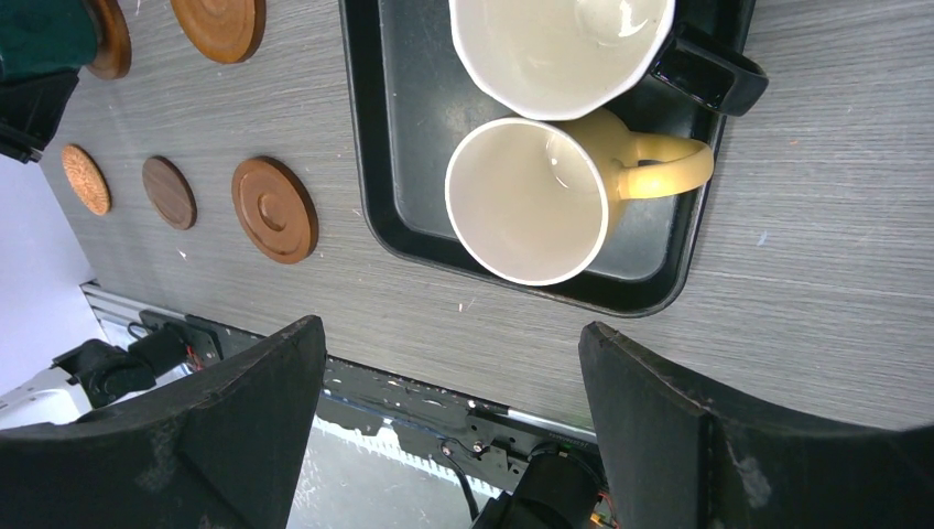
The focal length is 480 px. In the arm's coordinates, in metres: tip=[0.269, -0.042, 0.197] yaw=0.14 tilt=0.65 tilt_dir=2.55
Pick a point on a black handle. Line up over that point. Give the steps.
Black handle: at (698, 66)
Spot straight below the gripper: (593, 192)
Error right in the picture ≈ 0.050 m
Error up in the picture ≈ 0.073 m
Picture right, in the arm's axes = (cos(yaw), sin(yaw)) = (cos(0.14), sin(0.14)) = (0.990, 0.140)
Picture up, in the arm's axes = (-sin(yaw), cos(yaw)) = (-0.140, 0.990)
Move = error right × picture right + error up × picture up = 0.050 × (0.990, 0.140) + 0.073 × (-0.140, 0.990) = (0.039, 0.079) m
New position = tip + move = (0.269, -0.042) + (0.039, 0.079) = (0.308, 0.037) m
Length of the move = √(0.039² + 0.079²) = 0.088 m
Lined up before moving (within 0.02 m)? 0.088 ≥ 0.02, so no
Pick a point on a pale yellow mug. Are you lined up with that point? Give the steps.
Pale yellow mug: at (543, 181)
Spot straight below the gripper: (593, 192)
Error right in the picture ≈ -0.030 m
Error up in the picture ≈ 0.003 m
Picture right, in the arm's axes = (cos(yaw), sin(yaw)) = (cos(0.14), sin(0.14)) = (0.990, 0.140)
Picture up, in the arm's axes = (-sin(yaw), cos(yaw)) = (-0.140, 0.990)
Move = error right × picture right + error up × picture up = -0.030 × (0.990, 0.140) + 0.003 × (-0.140, 0.990) = (-0.030, -0.001) m
New position = tip + move = (0.269, -0.042) + (-0.030, -0.001) = (0.239, -0.043) m
Length of the move = √((-0.030)² + (-0.001)²) = 0.030 m
Lined up (within 0.02 m)? 0.030 ≥ 0.02, so no
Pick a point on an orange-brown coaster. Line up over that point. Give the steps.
Orange-brown coaster: at (273, 206)
Spot straight below the gripper: (593, 192)
Error right in the picture ≈ -0.316 m
Error up in the picture ≈ -0.069 m
Picture right, in the arm's axes = (cos(yaw), sin(yaw)) = (cos(0.14), sin(0.14)) = (0.990, 0.140)
Picture up, in the arm's axes = (-sin(yaw), cos(yaw)) = (-0.140, 0.990)
Move = error right × picture right + error up × picture up = -0.316 × (0.990, 0.140) + (-0.069) × (-0.140, 0.990) = (-0.303, -0.113) m
New position = tip + move = (0.269, -0.042) + (-0.303, -0.113) = (-0.034, -0.155) m
Length of the move = √((-0.303)² + (-0.113)²) = 0.323 m
Lined up before moving (within 0.02 m)? 0.323 ≥ 0.02, so no
